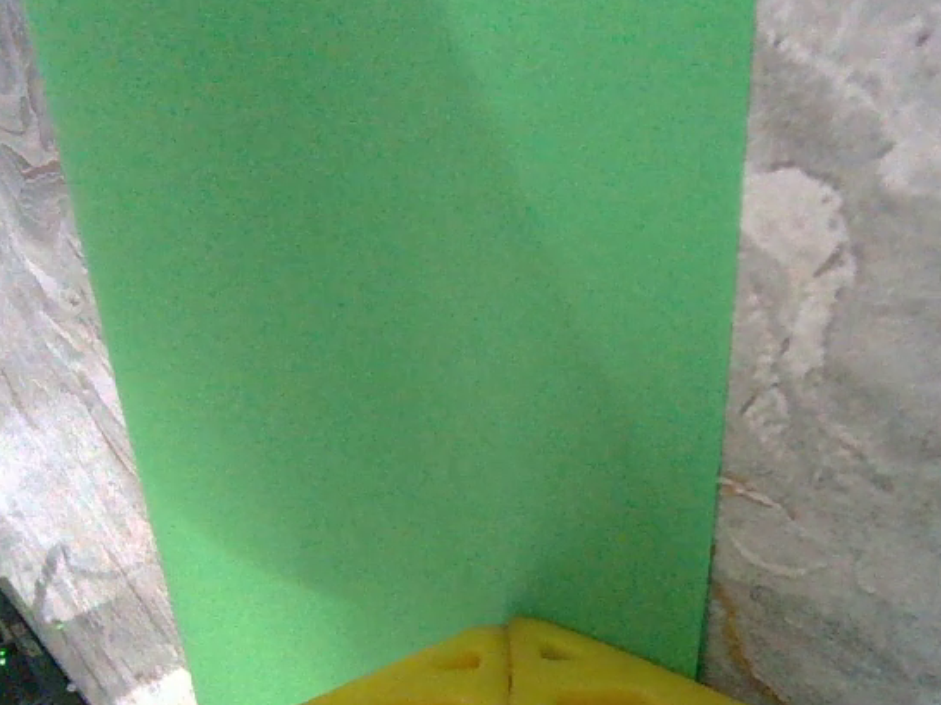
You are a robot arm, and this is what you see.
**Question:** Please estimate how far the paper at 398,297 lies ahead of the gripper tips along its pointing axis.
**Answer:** It's 1.5 cm.

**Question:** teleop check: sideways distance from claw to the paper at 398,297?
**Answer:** It's 1.4 cm left.

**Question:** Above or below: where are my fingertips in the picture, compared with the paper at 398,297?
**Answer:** The fingertips appear below the paper at 398,297 in the picture.

